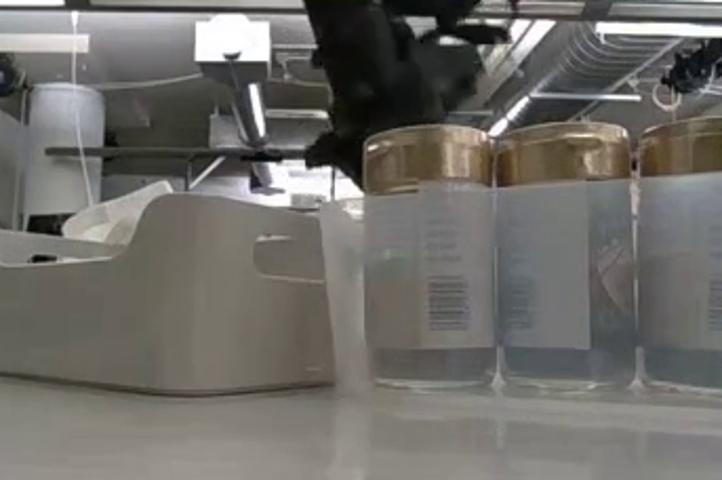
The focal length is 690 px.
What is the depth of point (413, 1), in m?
0.50
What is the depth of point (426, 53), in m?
0.40
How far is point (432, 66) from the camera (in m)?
0.40
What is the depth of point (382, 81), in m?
0.42
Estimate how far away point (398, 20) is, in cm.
48.4
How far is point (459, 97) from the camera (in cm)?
52.0
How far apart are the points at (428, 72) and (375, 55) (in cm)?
7.9
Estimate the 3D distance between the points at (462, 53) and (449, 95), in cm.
10.9
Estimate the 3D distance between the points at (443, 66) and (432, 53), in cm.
1.0
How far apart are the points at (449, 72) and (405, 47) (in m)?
0.03
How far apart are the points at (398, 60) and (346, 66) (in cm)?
7.8
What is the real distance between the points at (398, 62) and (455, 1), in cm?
15.1
